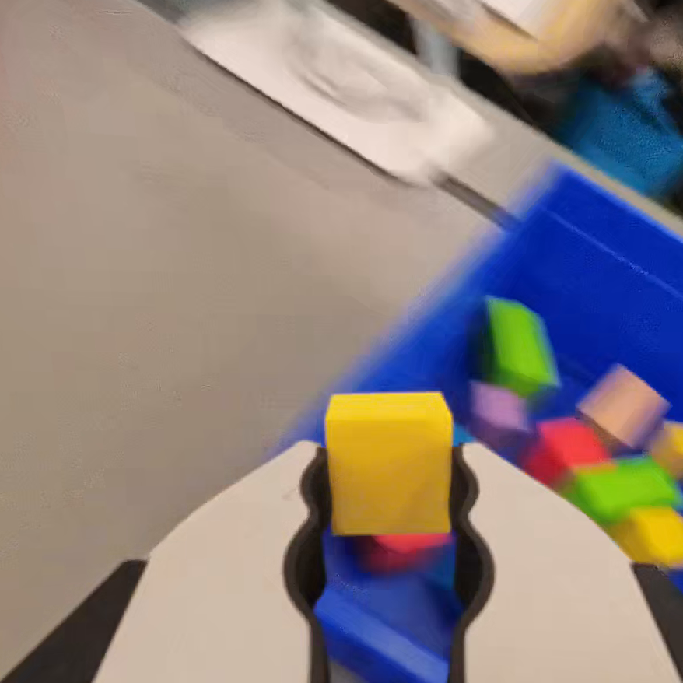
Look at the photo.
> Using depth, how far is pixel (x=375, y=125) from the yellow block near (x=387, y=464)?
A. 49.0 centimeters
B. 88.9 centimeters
A
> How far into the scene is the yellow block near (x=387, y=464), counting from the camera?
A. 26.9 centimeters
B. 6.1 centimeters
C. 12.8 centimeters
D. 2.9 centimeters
C
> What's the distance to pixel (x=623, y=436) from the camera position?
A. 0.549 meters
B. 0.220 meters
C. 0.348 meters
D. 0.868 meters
C
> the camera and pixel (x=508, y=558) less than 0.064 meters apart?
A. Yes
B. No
B
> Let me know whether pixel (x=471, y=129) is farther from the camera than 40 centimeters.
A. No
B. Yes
B
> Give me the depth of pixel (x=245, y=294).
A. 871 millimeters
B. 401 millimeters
B
